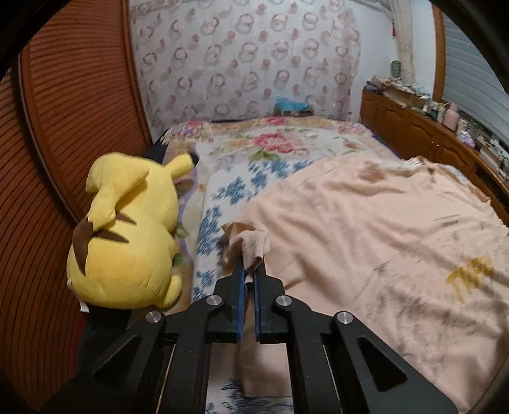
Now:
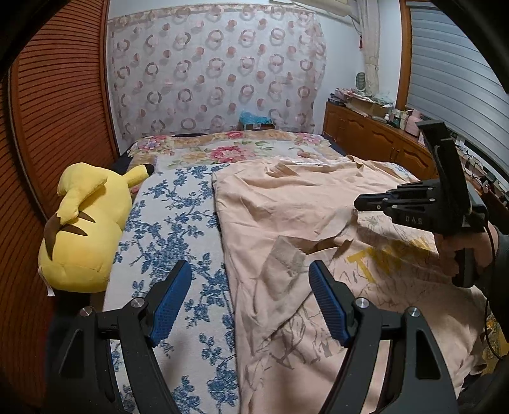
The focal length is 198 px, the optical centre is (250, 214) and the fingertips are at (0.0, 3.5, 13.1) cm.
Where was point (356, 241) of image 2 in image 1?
[446, 258]
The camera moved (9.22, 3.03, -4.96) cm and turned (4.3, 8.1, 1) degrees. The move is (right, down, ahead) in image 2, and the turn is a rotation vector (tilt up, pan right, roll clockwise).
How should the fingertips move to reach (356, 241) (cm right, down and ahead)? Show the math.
Same point in image 1: (446, 258)
Lens distortion: too large to triangulate
Depth by eye ≈ 21.7 cm
Right of the camera ≈ 13.2 cm
Down from the camera ≈ 3.4 cm
From the fingertips = (right, down, depth) − fingertips = (13.2, 3.4, 21.7) − (0.0, 3.5, 13.1) = (13.2, -0.1, 8.6) cm
Would closing now pinch that exact spot? no
